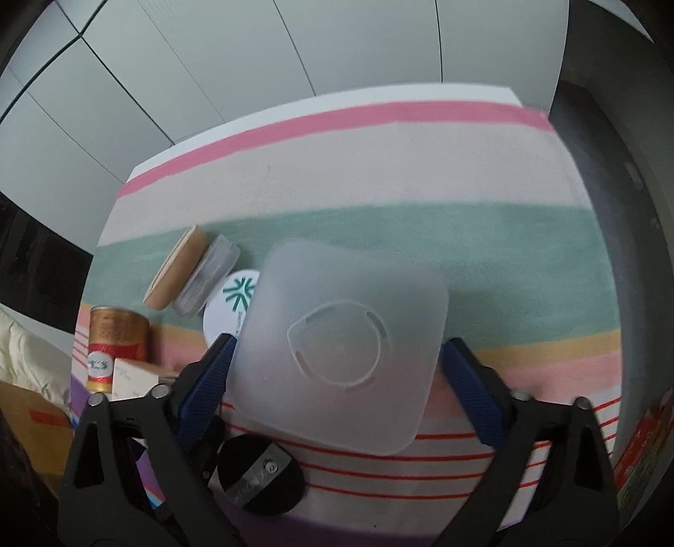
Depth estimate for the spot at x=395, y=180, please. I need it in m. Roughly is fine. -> ~0.16 m
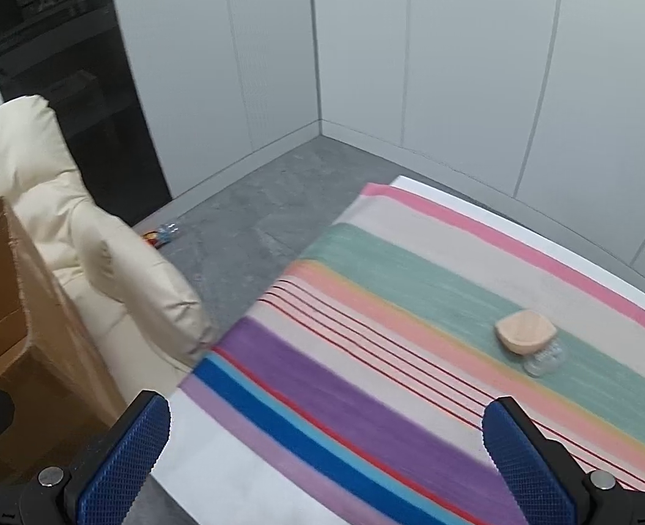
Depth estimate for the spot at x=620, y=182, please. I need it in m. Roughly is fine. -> ~0.82 m
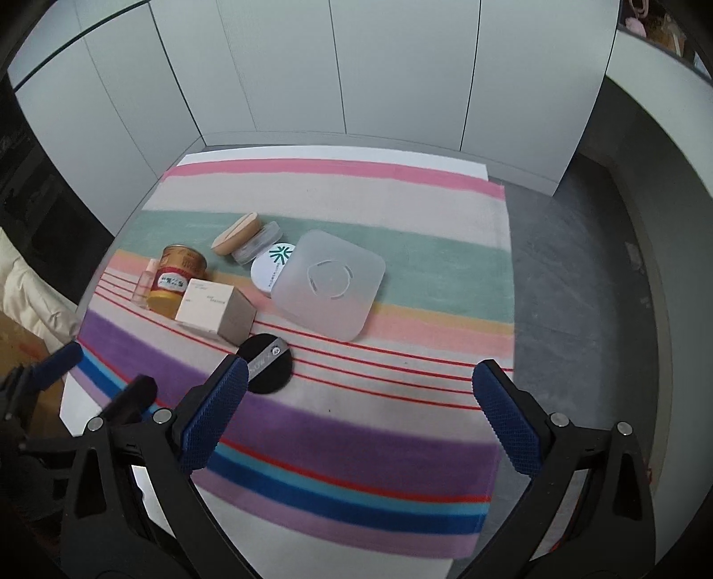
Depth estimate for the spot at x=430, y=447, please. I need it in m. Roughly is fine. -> ~0.18 m
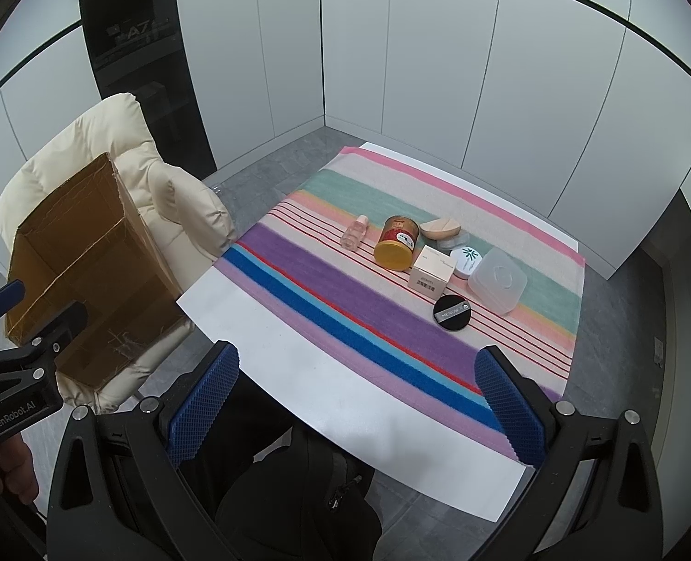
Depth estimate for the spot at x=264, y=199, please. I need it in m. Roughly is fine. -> ~1.20 m
